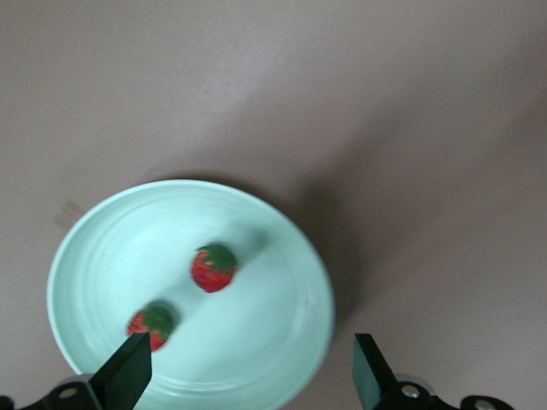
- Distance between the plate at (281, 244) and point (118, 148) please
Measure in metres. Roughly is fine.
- 0.13 meters
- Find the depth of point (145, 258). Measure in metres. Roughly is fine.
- 0.25 meters
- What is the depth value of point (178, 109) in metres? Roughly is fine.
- 0.23 meters
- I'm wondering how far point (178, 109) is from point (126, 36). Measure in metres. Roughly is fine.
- 0.05 meters
